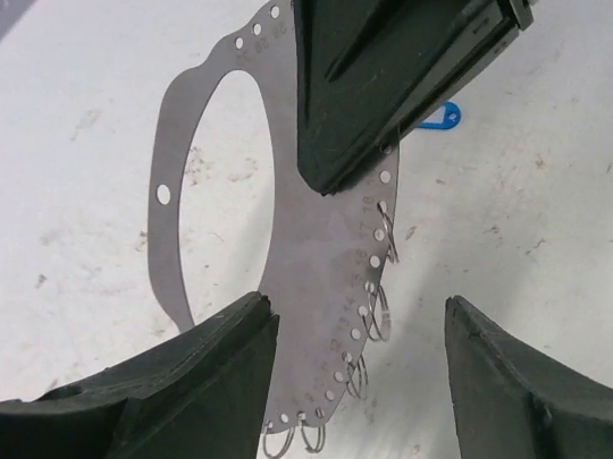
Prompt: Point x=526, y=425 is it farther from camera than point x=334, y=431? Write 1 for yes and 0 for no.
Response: 0

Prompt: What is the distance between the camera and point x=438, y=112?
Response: about 35.1 cm

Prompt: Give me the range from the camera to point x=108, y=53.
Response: about 52.6 cm

